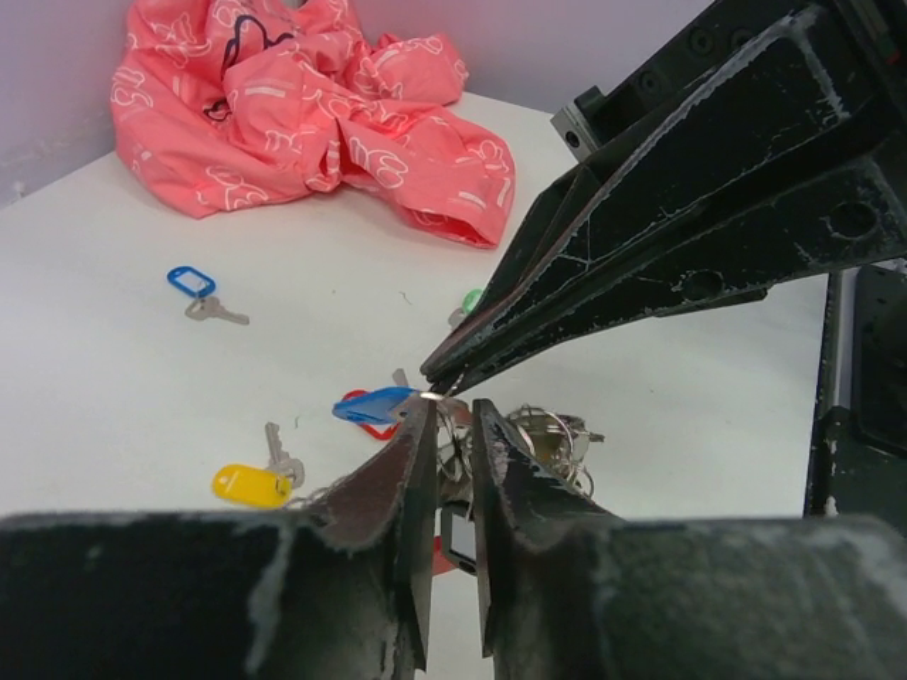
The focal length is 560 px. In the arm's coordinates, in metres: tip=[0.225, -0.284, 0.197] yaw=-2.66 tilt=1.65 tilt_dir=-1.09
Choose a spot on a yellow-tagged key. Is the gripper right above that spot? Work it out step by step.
Yellow-tagged key: at (244, 485)
Going straight down, the gripper lands at: (456, 629)
Offset right in the image ≈ -0.125 m
Offset up in the image ≈ 0.078 m
Image right, in the arm's axes = (cos(yaw), sin(yaw)) = (cos(-2.66), sin(-2.66)) = (-0.886, -0.463)
Image up, in the arm's axes = (-sin(yaw), cos(yaw)) = (0.463, -0.886)
Move = offset right * image right + offset up * image up = -0.125 * (-0.886, -0.463) + 0.078 * (0.463, -0.886) = (0.147, -0.011) m
Target = tip + move = (0.225, -0.284) + (0.147, -0.011) = (0.372, -0.295) m
Length of the move = sqrt(0.147^2 + (-0.011)^2) = 0.147 m
Lined up (within 0.02 m)? 0.147 >= 0.02, so no
